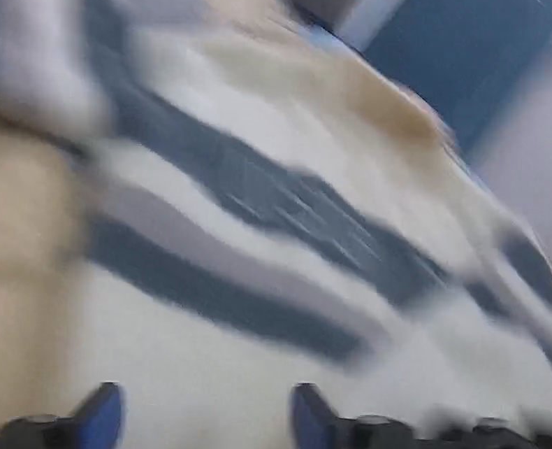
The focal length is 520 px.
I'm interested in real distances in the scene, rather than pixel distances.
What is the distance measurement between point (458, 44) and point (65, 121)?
124.4cm

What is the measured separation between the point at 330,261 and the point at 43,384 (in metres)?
0.192

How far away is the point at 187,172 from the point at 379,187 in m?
0.230

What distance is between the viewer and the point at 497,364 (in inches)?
13.80

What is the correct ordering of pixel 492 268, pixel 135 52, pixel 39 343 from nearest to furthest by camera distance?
pixel 39 343 < pixel 135 52 < pixel 492 268

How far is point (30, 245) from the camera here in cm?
20.4

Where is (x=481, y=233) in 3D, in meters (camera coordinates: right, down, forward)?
(0.223, 0.006, 0.542)

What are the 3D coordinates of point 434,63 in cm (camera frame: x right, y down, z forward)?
(42.3, -42.4, 130.1)

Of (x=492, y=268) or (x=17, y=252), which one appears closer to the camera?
(x=17, y=252)

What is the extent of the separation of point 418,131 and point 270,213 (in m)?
0.285

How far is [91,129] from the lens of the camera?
265 millimetres

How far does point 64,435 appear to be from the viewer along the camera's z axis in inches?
3.70

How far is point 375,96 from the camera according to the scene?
0.526m

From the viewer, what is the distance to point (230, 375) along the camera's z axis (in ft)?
0.677

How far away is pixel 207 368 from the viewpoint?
20.3 cm

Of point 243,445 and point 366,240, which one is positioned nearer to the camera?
point 243,445

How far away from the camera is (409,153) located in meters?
0.539

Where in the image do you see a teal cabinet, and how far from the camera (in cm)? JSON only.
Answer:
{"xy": [475, 9], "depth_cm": 122.3}
